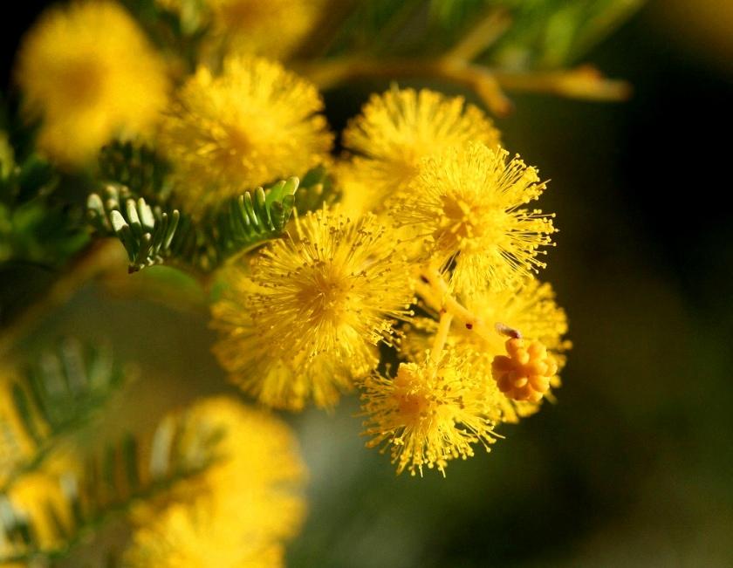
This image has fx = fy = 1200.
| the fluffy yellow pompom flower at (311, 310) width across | 0.01 m. |
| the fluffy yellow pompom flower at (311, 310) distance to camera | 0.07 m. |
